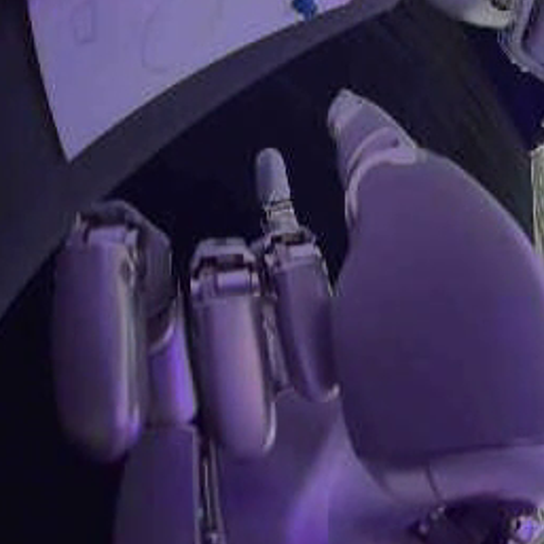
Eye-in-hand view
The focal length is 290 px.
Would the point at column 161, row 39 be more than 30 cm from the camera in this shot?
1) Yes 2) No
2

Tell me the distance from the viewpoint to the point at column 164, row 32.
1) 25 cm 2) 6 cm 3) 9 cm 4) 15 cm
4

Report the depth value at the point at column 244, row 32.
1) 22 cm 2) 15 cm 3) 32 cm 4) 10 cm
1

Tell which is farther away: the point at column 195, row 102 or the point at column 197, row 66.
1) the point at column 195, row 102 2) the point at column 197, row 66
1

